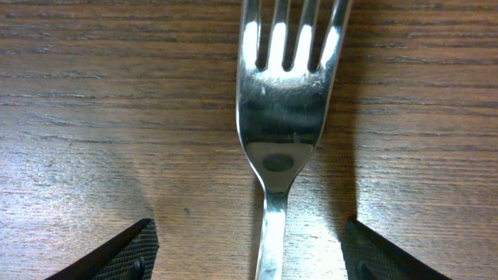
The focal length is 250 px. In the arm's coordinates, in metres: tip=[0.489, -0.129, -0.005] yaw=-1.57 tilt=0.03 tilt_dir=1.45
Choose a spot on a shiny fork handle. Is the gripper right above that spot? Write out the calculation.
Shiny fork handle: pixel (270, 257)
Spot straight below the gripper: (246, 226)
Offset right in the picture ≈ 0.010 m
Offset up in the picture ≈ -0.010 m
Picture right, in the arm's axes = (cos(yaw), sin(yaw)) = (cos(-1.57), sin(-1.57)) = (0.001, -1.000)
Picture up, in the arm's axes = (-sin(yaw), cos(yaw)) = (1.000, 0.001)
Move = offset right × picture right + offset up × picture up = 0.010 × (0.001, -1.000) + (-0.010) × (1.000, 0.001) = (-0.010, -0.010) m
New position = tip + move = (0.489, -0.129) + (-0.010, -0.010) = (0.479, -0.139) m
Distance to move = √((-0.010)² + (-0.010)²) = 0.014 m
Lined up (within 0.02 m)? 0.014 < 0.02, so yes
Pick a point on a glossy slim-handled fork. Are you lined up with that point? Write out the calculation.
Glossy slim-handled fork: pixel (282, 96)
Spot straight below the gripper: (246, 226)
Offset right in the picture ≈ 0.010 m
Offset up in the picture ≈ 0.053 m
Picture right, in the arm's axes = (cos(yaw), sin(yaw)) = (cos(-1.57), sin(-1.57)) = (0.001, -1.000)
Picture up, in the arm's axes = (-sin(yaw), cos(yaw)) = (1.000, 0.001)
Move = offset right × picture right + offset up × picture up = 0.010 × (0.001, -1.000) + 0.053 × (1.000, 0.001) = (0.053, -0.010) m
New position = tip + move = (0.489, -0.129) + (0.053, -0.010) = (0.542, -0.139) m
Distance to move = √(0.053² + (-0.010)²) = 0.054 m
Lined up (within 0.02 m)? 0.054 ≥ 0.02, so no
